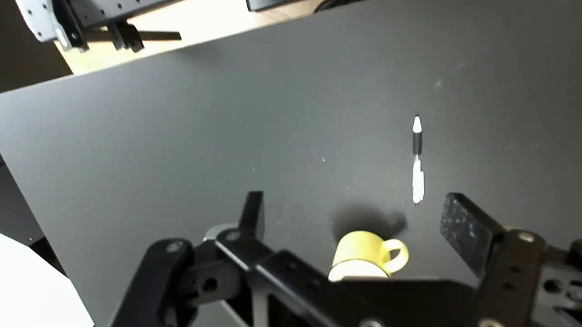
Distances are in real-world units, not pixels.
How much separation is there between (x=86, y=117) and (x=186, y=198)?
9.26 inches

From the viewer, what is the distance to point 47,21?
0.479 metres

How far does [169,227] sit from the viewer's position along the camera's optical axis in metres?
0.670

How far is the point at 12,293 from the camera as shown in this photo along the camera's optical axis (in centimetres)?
105.4

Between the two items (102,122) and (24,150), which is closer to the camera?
(102,122)

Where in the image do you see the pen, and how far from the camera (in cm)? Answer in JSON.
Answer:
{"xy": [418, 145], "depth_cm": 46.9}

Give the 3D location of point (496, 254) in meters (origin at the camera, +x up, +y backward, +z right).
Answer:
(-0.026, -0.099, 0.060)

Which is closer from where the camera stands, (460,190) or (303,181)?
(460,190)

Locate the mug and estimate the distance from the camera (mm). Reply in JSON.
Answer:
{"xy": [361, 245], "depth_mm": 508}

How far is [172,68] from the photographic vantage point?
1.736ft

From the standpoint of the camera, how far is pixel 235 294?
0.116 m

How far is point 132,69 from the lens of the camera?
551 mm

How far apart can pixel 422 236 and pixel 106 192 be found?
60.5cm

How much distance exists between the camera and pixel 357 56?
446 mm

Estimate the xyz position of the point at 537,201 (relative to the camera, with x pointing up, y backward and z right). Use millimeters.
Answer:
(-51, -461, 336)

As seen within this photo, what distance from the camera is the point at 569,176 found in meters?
0.437

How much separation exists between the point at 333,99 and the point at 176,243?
399mm

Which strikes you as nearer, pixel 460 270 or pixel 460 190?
pixel 460 190

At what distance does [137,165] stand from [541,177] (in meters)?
0.648
